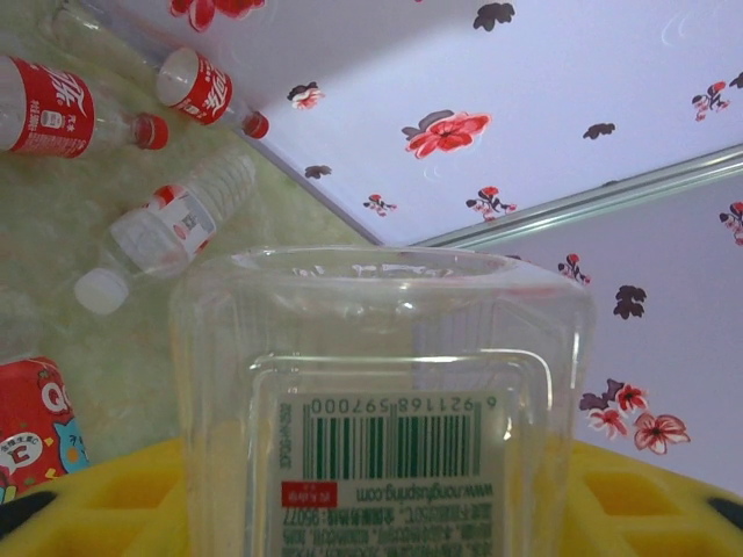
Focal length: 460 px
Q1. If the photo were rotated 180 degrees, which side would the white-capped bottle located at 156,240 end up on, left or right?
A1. Right

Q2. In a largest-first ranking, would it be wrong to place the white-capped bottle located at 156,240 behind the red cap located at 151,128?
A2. Yes

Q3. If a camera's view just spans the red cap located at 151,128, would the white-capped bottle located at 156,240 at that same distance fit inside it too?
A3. No

